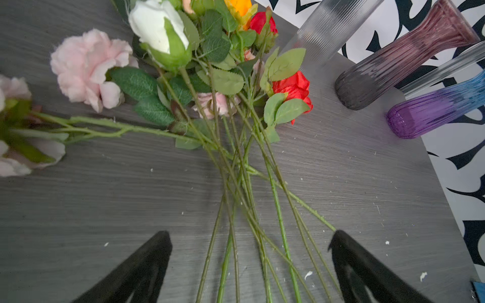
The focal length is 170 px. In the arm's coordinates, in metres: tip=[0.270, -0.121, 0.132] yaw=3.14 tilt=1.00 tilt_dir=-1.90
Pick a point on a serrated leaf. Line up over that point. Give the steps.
Serrated leaf: pixel (285, 65)
Going straight down, the gripper lands at: (198, 238)
Error right in the image ~ 0.091 m
Error up in the image ~ 0.223 m
Image right, in the arm's axes = (cos(yaw), sin(yaw)) = (cos(3.14), sin(3.14)) = (-1.000, 0.002)
Image up, in the arm's axes = (-sin(yaw), cos(yaw)) = (-0.002, -1.000)
Move = error right * image right + error up * image up = 0.091 * (-1.000, 0.002) + 0.223 * (-0.002, -1.000) = (-0.091, -0.223) m
Goal = tip + move = (0.270, -0.121) + (-0.091, -0.223) = (0.179, -0.344) m
Distance to move = sqrt((-0.091)**2 + (-0.223)**2) = 0.241 m
Lined up before the move (within 0.02 m)? 0.241 >= 0.02, so no
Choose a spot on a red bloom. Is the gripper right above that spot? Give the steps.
Red bloom: pixel (295, 85)
Going straight down, the gripper lands at: (198, 238)
Error right in the image ~ 0.112 m
Error up in the image ~ 0.199 m
Image right, in the arm's axes = (cos(yaw), sin(yaw)) = (cos(3.14), sin(3.14)) = (-1.000, 0.002)
Image up, in the arm's axes = (-sin(yaw), cos(yaw)) = (-0.002, -1.000)
Move = error right * image right + error up * image up = 0.112 * (-1.000, 0.002) + 0.199 * (-0.002, -1.000) = (-0.112, -0.199) m
Goal = tip + move = (0.270, -0.121) + (-0.112, -0.199) = (0.158, -0.320) m
Distance to move = sqrt((-0.112)**2 + (-0.199)**2) = 0.228 m
Lined up (within 0.02 m)? 0.228 >= 0.02, so no
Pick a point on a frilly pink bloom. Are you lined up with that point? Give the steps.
Frilly pink bloom: pixel (88, 54)
Going straight down, the gripper lands at: (198, 238)
Error right in the image ~ -0.129 m
Error up in the image ~ 0.143 m
Image right, in the arm's axes = (cos(yaw), sin(yaw)) = (cos(3.14), sin(3.14)) = (-1.000, 0.002)
Image up, in the arm's axes = (-sin(yaw), cos(yaw)) = (-0.002, -1.000)
Move = error right * image right + error up * image up = -0.129 * (-1.000, 0.002) + 0.143 * (-0.002, -1.000) = (0.129, -0.143) m
Goal = tip + move = (0.270, -0.121) + (0.129, -0.143) = (0.399, -0.264) m
Distance to move = sqrt(0.129**2 + (-0.143)**2) = 0.193 m
Lined up (within 0.02 m)? 0.193 >= 0.02, so no
